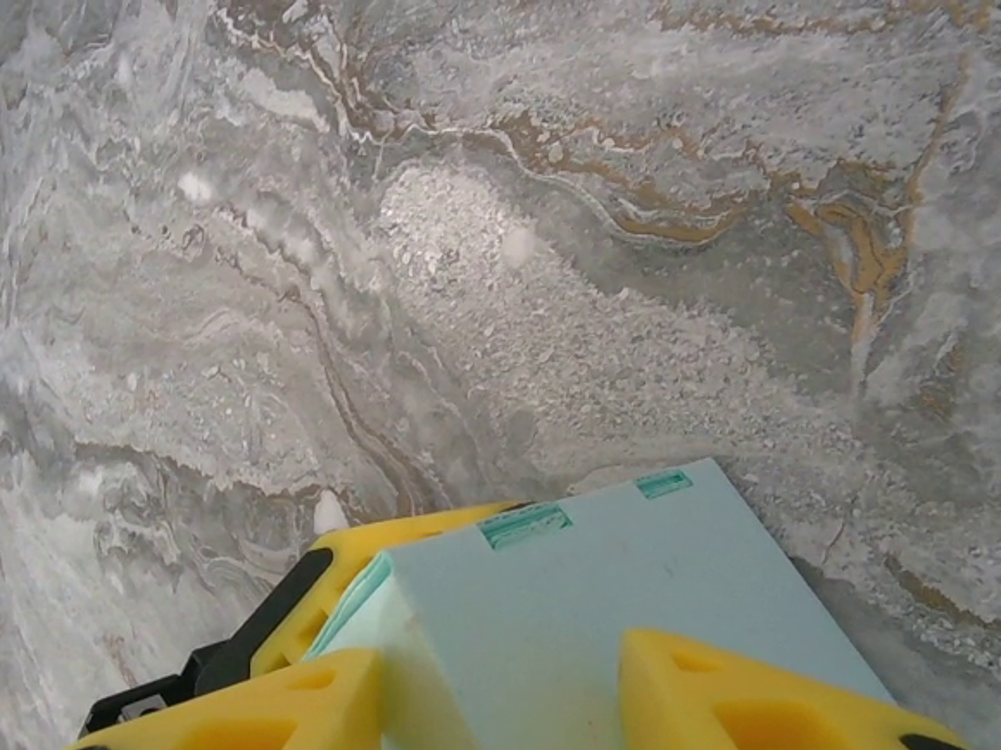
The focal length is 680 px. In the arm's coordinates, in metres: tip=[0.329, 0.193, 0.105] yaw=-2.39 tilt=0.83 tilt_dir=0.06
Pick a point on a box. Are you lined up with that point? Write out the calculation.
Box: pixel (613, 588)
Spot straight below the gripper: (501, 669)
Gap right in the image ~ 0.007 m
Gap up in the image ~ 0.009 m
Image right, in the arm's axes = (cos(yaw), sin(yaw)) = (cos(-2.39), sin(-2.39)) = (-0.731, -0.683)
Image up, in the arm's axes = (-sin(yaw), cos(yaw)) = (0.683, -0.731)
Move = gap right * image right + gap up * image up = 0.007 * (-0.731, -0.683) + 0.009 * (0.683, -0.731) = (0.001, -0.011) m
New position = tip + move = (0.329, 0.193) + (0.001, -0.011) = (0.330, 0.182) m
Length of the move = sqrt(0.001**2 + (-0.011)**2) = 0.011 m
Lined up (within 0.02 m)? 0.011 < 0.02, so yes
